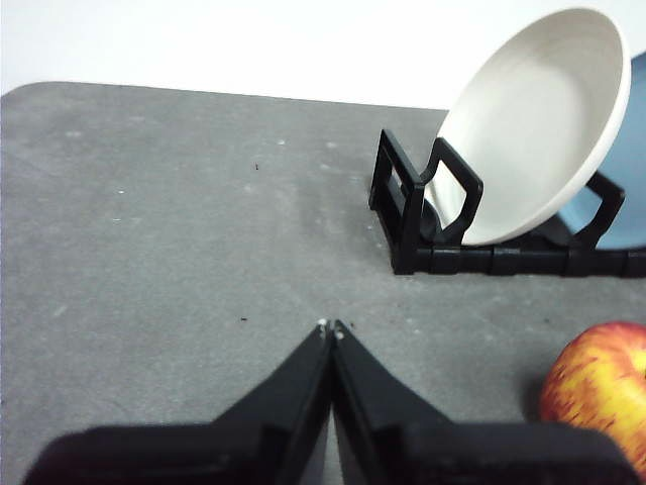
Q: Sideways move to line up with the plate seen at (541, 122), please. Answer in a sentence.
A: The arm's lateral step to align the jaws with the plate seen at (541, 122) is 17.1 cm to the right.
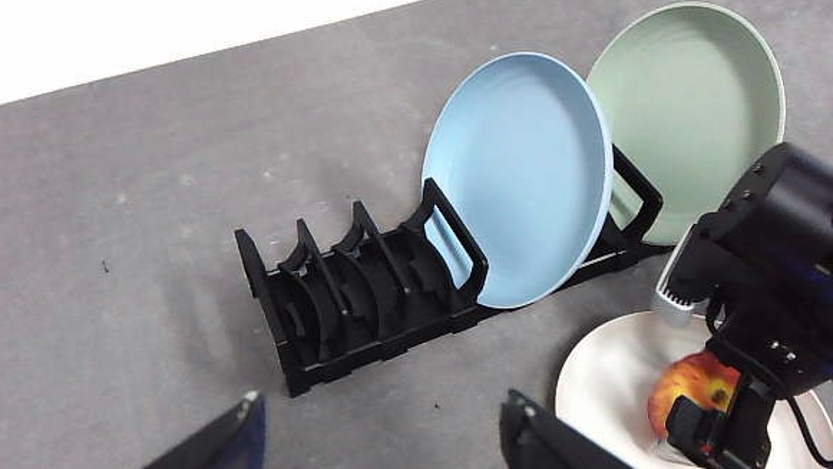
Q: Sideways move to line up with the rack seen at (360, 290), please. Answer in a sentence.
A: The arm's lateral step to align the jaws with the rack seen at (360, 290) is 2.3 cm to the left.
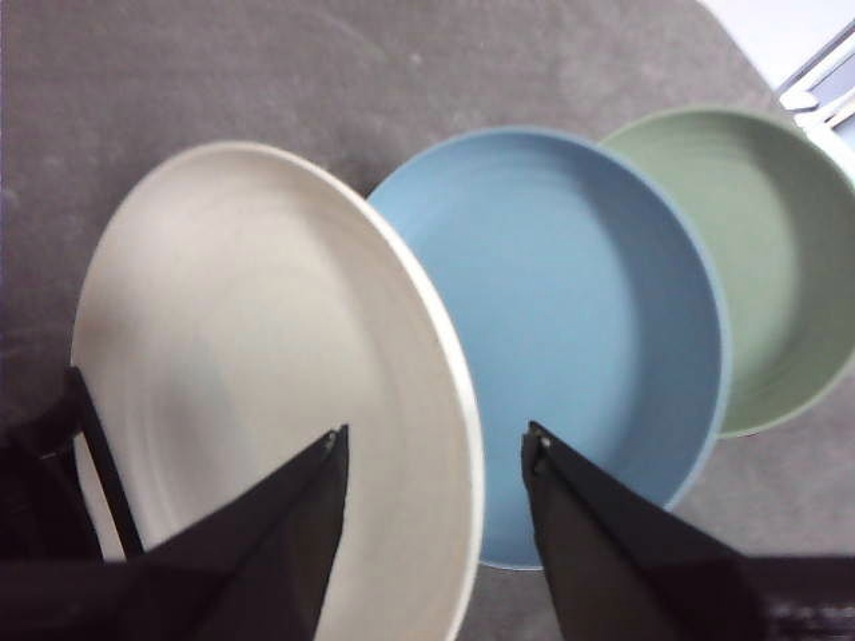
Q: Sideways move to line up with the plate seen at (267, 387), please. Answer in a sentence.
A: The arm's lateral step to align the jaws with the plate seen at (267, 387) is 6.5 cm to the left.
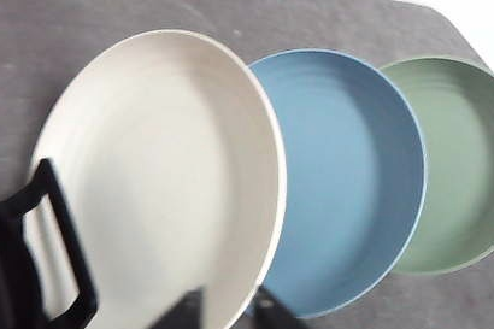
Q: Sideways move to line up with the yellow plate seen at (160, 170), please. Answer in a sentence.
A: The arm's lateral step to align the jaws with the yellow plate seen at (160, 170) is 4.4 cm to the left.
